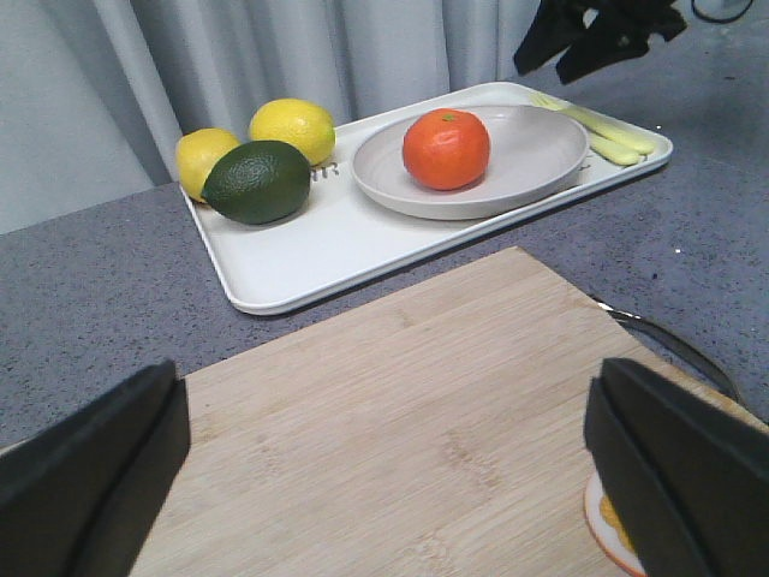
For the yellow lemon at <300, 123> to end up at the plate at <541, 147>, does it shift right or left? right
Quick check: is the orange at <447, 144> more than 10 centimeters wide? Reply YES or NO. NO
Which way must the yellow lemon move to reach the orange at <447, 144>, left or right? right
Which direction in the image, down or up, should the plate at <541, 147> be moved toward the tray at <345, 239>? down
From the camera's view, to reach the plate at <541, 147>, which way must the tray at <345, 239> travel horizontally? right
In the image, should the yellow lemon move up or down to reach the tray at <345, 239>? down
